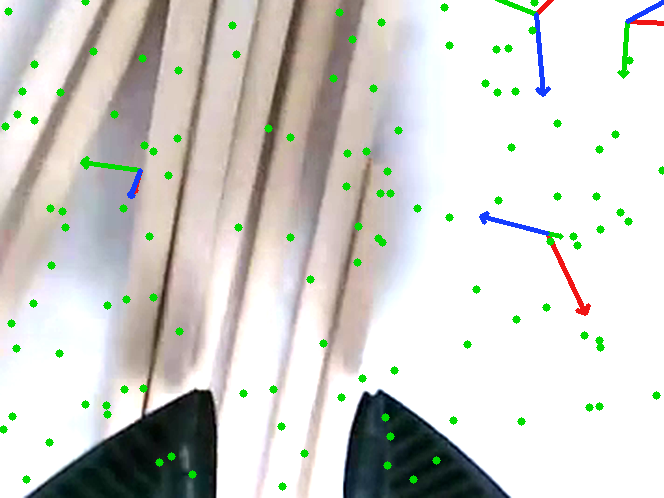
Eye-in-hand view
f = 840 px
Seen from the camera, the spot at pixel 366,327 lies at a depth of 5 inches.
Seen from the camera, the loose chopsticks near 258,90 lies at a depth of 5 inches.
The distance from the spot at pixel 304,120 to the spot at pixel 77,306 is 2 inches.
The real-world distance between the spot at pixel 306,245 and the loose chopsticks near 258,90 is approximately 1 inch.
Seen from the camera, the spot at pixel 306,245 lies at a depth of 5 inches.
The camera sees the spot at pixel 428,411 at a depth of 6 inches.
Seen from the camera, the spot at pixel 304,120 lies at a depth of 5 inches.
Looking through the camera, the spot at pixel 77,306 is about 5 inches away.
